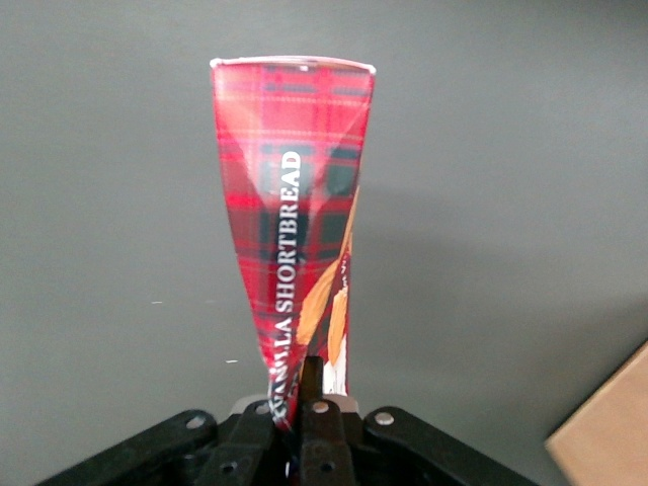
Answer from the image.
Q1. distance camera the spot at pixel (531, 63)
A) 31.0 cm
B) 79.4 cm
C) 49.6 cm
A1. C

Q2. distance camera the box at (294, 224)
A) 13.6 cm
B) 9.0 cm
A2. B

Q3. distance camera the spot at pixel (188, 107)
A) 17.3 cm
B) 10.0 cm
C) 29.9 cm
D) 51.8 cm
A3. D

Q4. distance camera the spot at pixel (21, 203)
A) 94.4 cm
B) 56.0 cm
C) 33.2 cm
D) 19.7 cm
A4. B

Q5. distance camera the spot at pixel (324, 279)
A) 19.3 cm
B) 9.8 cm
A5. B

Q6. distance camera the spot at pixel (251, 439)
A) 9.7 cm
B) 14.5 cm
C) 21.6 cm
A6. A

